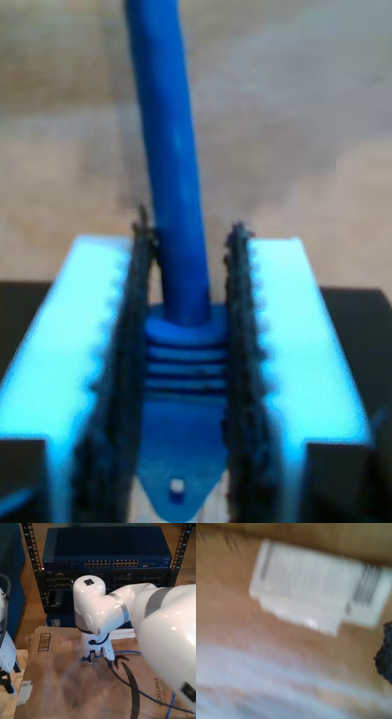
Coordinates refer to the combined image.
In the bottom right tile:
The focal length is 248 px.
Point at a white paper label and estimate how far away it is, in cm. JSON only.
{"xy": [317, 588], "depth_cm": 14.5}
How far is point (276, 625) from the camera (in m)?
0.159
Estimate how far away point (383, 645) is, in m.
0.132
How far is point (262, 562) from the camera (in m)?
0.149
